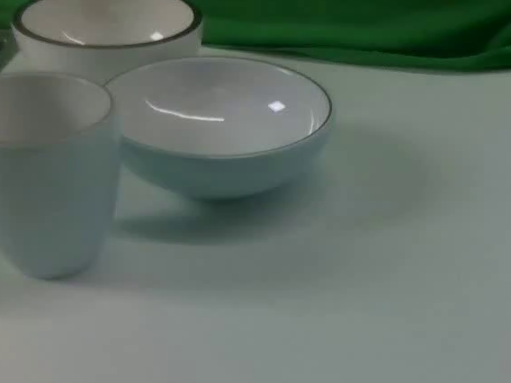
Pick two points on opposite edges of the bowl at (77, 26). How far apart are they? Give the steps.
Actual size: about 11.1 cm
Edges: (14, 35), (201, 35)
Size in pixels = 201 - 14 = 187 px
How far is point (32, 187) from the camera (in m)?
0.342
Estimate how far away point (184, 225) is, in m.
0.430
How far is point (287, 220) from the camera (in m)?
0.437
